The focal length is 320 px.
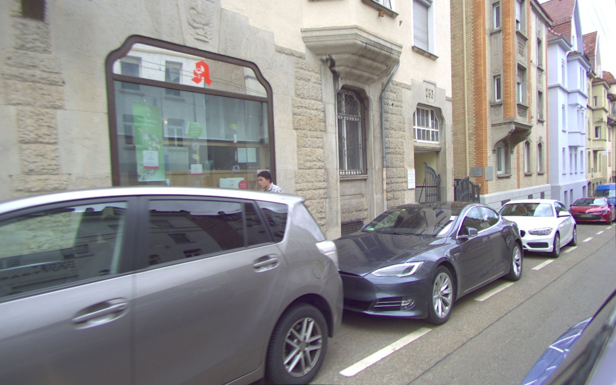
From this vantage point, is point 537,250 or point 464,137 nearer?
point 537,250

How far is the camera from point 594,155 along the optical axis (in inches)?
1293

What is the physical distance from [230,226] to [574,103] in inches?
1261

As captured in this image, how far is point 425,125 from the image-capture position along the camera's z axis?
36.8ft

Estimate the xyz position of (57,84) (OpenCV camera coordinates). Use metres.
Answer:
(-3.34, -1.36, 4.31)

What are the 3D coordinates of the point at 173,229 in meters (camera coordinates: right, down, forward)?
(-1.35, 0.41, 3.28)

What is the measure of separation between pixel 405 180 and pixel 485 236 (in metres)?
5.04

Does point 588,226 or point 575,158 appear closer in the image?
point 588,226

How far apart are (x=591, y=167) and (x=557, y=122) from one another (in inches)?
493

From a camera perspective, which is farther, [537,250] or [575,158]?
[575,158]

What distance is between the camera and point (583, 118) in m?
26.5

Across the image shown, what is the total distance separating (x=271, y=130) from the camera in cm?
662

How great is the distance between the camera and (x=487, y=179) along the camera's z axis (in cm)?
1424

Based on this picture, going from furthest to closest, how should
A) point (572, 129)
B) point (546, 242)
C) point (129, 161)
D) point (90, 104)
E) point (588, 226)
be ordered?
point (572, 129), point (588, 226), point (546, 242), point (129, 161), point (90, 104)

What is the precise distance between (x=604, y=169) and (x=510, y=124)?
1382 inches

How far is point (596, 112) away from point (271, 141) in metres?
41.8

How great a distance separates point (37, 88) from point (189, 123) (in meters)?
2.16

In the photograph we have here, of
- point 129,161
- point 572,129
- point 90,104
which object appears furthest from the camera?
point 572,129

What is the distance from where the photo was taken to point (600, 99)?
1311 inches

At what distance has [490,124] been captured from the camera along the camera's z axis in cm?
1446

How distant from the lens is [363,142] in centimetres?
906

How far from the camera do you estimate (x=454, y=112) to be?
14966 millimetres

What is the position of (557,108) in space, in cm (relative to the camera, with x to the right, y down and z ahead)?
(1872, -570, 2351)
